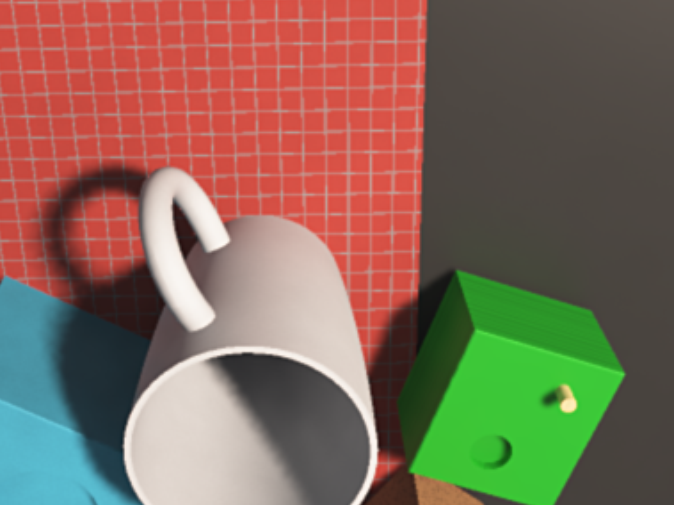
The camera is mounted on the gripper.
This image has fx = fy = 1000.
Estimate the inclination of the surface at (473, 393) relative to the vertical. 90°
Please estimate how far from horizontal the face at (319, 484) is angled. 89°
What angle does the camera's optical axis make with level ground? 63°
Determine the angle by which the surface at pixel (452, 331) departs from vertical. 0°
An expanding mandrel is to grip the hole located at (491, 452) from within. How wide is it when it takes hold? 15 millimetres
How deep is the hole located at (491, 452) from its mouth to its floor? 4 millimetres
